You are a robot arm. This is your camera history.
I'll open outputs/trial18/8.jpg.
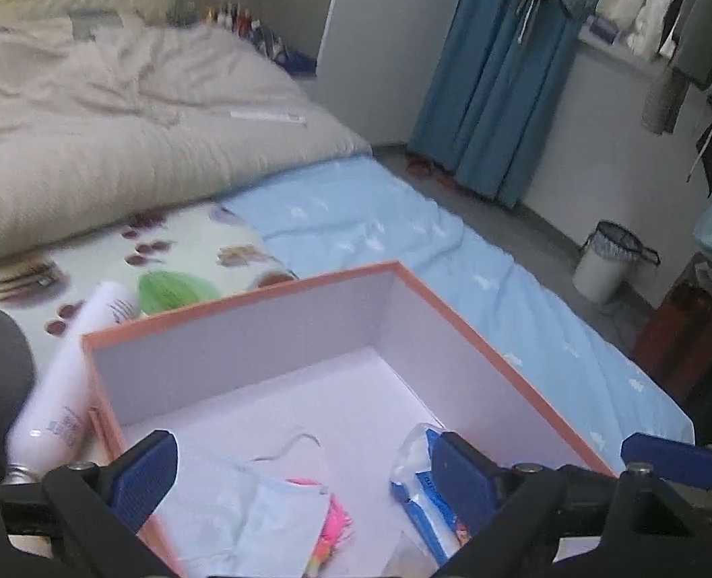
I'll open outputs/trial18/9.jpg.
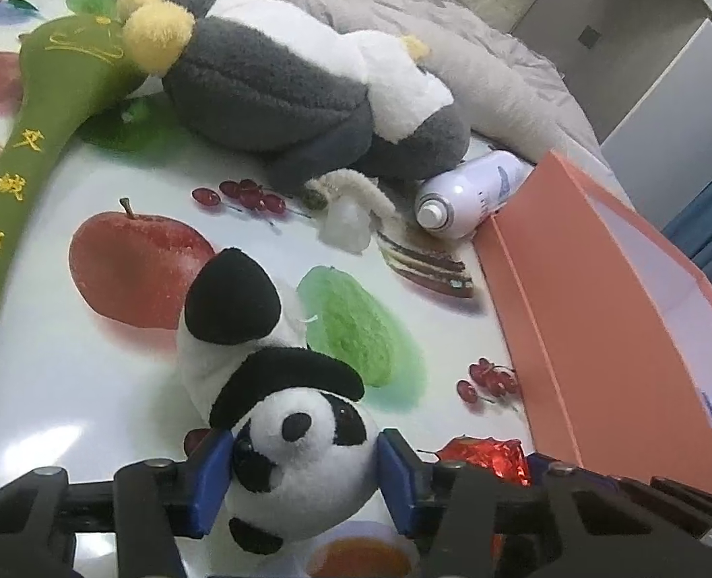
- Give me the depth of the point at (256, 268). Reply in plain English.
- About 16.3 cm from the camera.
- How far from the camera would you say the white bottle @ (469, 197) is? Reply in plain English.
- It's about 41.6 cm away.
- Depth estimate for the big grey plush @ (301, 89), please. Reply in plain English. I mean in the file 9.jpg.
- Its depth is about 30.8 cm.
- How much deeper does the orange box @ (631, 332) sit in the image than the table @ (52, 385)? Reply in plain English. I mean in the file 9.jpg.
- It's 10.2 cm farther away.
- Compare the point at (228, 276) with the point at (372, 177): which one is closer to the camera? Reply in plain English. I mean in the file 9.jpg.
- I'd say the point at (228, 276).
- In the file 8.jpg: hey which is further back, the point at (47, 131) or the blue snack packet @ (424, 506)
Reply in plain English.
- That's the point at (47, 131).
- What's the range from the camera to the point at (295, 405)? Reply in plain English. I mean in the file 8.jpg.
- The depth is 47.2 cm.
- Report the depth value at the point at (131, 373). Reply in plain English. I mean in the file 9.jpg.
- Its depth is about 20.6 cm.
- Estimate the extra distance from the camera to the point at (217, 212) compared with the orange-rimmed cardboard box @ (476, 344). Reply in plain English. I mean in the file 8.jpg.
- Around 25.9 cm, I think.
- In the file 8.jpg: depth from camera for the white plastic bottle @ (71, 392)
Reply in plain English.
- Estimated at 35.8 cm.
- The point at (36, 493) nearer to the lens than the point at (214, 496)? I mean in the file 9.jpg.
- yes
